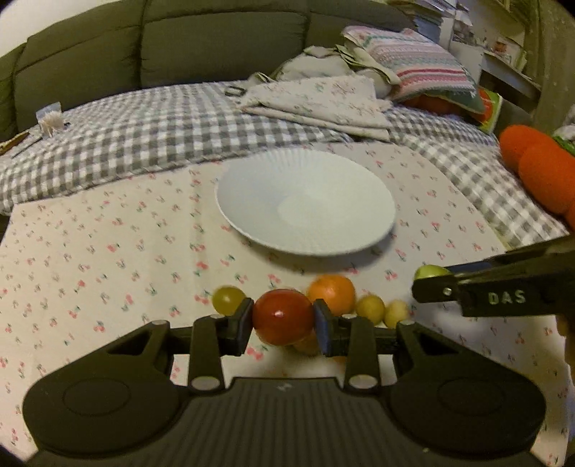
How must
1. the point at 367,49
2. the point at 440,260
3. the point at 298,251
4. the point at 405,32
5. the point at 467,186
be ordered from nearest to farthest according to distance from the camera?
1. the point at 298,251
2. the point at 440,260
3. the point at 467,186
4. the point at 367,49
5. the point at 405,32

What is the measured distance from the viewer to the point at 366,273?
0.896 ft

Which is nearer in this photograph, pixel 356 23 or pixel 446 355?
pixel 446 355

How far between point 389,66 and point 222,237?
24.86 inches

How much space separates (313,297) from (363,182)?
0.647 ft

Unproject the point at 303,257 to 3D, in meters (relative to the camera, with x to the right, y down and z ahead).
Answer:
(0.021, 0.017, 0.288)

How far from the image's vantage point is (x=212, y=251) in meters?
0.288

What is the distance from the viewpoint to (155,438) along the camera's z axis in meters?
0.039

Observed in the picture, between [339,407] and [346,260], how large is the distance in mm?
240

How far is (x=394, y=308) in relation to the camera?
22.3cm

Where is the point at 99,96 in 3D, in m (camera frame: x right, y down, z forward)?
(-0.637, -0.498, 0.654)

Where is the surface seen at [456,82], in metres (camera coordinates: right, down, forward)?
(0.473, -0.434, 0.521)

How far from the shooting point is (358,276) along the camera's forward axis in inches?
10.65

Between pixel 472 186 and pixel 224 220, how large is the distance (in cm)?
39.3

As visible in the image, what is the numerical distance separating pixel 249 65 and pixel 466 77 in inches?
27.01

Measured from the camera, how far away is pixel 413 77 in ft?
1.749

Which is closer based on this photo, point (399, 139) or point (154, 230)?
point (154, 230)

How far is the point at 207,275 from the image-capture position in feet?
0.866

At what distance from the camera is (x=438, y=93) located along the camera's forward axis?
565 mm

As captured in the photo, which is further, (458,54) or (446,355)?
(458,54)

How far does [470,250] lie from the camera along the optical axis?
0.964ft

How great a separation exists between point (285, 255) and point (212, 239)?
8.7cm

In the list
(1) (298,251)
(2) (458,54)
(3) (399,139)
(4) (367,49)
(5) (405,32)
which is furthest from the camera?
(2) (458,54)
